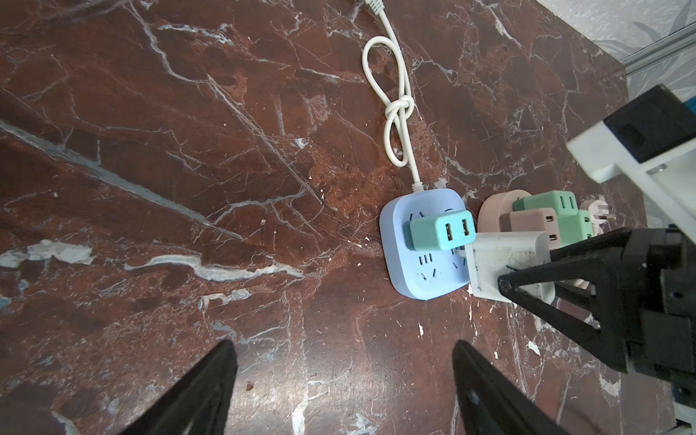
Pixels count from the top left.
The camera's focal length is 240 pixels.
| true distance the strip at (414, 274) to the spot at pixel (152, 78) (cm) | 27.0 |
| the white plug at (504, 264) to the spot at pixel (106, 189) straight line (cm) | 31.9 |
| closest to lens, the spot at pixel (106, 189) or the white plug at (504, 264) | spot at pixel (106, 189) |
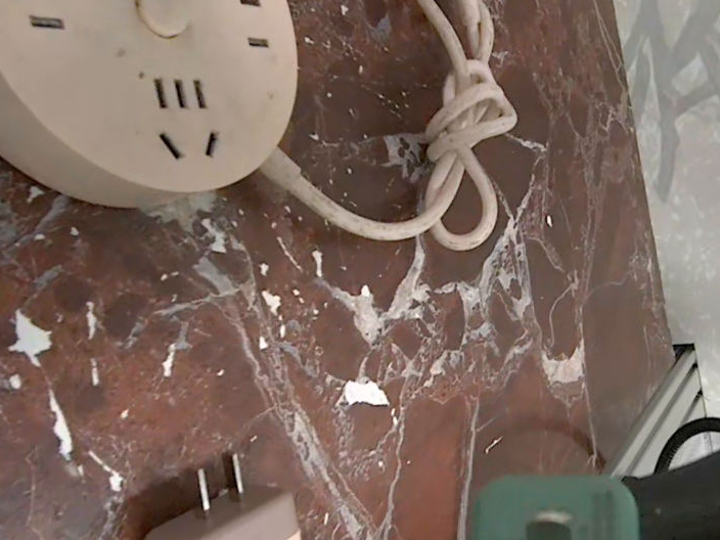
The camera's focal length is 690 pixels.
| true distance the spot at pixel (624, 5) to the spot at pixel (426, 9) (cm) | 37.0 |
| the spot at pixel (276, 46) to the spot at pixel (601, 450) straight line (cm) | 36.2 |
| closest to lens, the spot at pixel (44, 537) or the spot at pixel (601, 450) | spot at pixel (44, 537) |
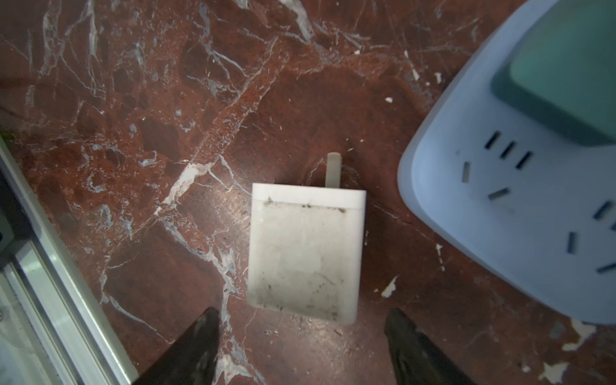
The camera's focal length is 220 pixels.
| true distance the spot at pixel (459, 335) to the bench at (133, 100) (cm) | 24.4 |
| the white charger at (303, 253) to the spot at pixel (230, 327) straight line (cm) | 8.5 |
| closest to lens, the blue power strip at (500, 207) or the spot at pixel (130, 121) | blue power strip at (500, 207) |
